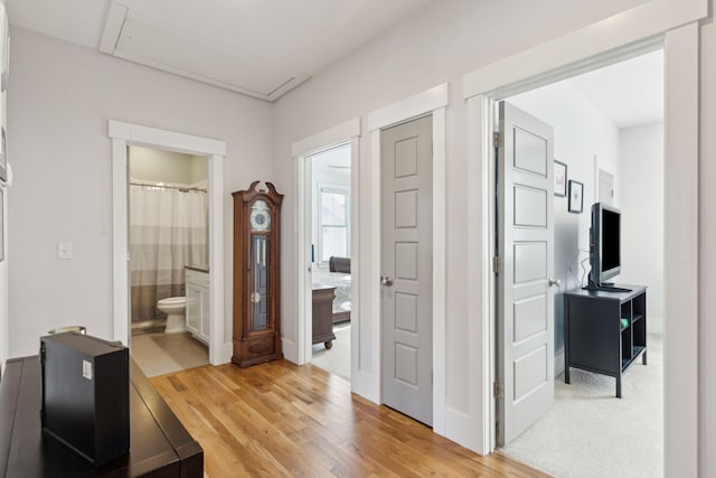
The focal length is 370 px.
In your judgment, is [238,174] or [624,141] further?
[624,141]

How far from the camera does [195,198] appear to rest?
5324mm

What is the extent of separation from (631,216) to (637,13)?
421 centimetres

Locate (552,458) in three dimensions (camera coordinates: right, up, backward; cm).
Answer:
(108, -122, -204)

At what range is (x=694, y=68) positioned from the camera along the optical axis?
1.38 metres

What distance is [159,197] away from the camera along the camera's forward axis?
16.7ft

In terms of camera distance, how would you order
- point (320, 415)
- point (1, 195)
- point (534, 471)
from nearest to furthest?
1. point (1, 195)
2. point (534, 471)
3. point (320, 415)

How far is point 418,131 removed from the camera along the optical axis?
2.41 meters

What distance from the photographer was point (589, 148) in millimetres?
3963

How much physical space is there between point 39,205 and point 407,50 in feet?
9.26

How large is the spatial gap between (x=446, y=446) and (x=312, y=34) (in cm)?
288

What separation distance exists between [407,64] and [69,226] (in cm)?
274

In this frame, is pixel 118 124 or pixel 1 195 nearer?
pixel 1 195

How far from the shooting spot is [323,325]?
4.01m

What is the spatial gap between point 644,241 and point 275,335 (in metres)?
4.73

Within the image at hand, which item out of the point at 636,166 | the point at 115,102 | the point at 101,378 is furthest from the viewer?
the point at 636,166

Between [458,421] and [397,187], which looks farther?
[397,187]

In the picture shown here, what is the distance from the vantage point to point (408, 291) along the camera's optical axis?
251 centimetres

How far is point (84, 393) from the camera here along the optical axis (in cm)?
89

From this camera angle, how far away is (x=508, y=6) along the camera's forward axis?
1.93 meters

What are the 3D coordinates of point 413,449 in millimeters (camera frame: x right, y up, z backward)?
(319, -1212, -2117)

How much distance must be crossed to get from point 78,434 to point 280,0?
2430 millimetres

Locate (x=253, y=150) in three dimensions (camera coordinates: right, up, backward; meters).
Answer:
(-1.08, 0.91, -3.79)
